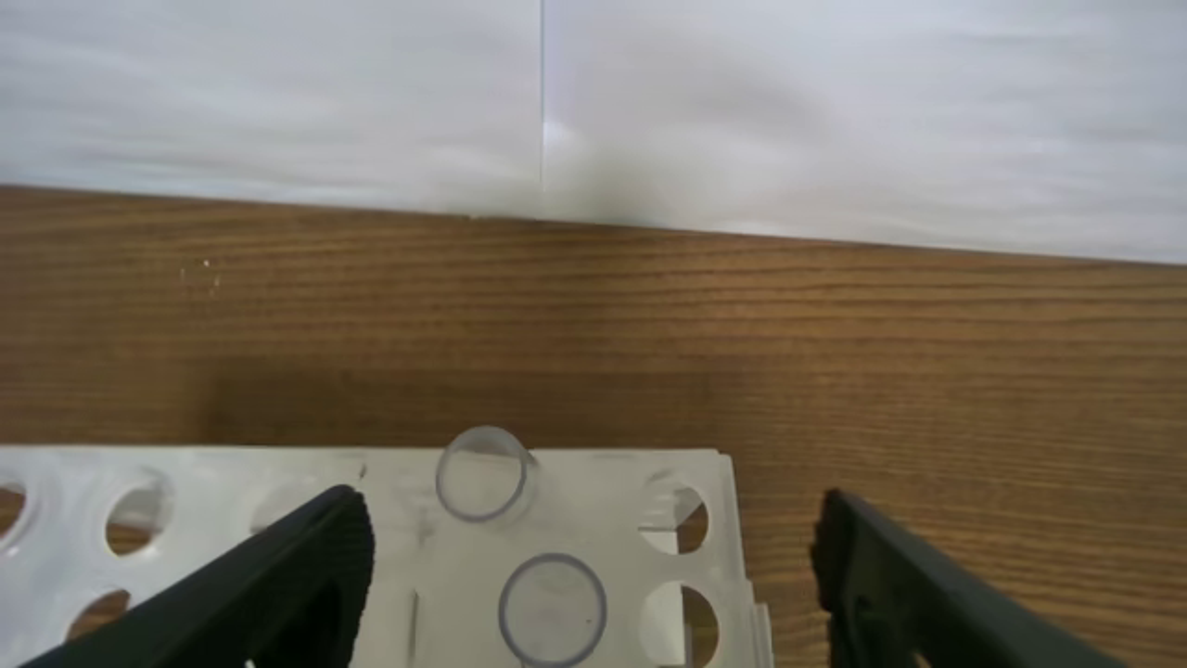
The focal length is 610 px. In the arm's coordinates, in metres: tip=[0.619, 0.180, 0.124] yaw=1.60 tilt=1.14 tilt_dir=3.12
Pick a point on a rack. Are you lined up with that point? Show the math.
Rack: at (401, 555)
Where the gripper would land if it went straight down: (585, 567)
Gap right in the picture ≈ -0.041 m
Gap up in the picture ≈ 0.000 m
Picture right, in the arm's axes = (cos(yaw), sin(yaw)) = (cos(1.60), sin(1.60)) = (-0.029, 1.000)
Picture up, in the arm's axes = (-sin(yaw), cos(yaw)) = (-1.000, -0.029)
Move = gap right × picture right + gap up × picture up = -0.041 × (-0.029, 1.000) + 0.000 × (-1.000, -0.029) = (0.001, -0.041) m
New position = tip + move = (0.619, 0.180) + (0.001, -0.041) = (0.620, 0.139) m
Length of the move = √(0.001² + (-0.041)²) = 0.041 m
Lined up (within 0.02 m)? 0.041 ≥ 0.02, so no
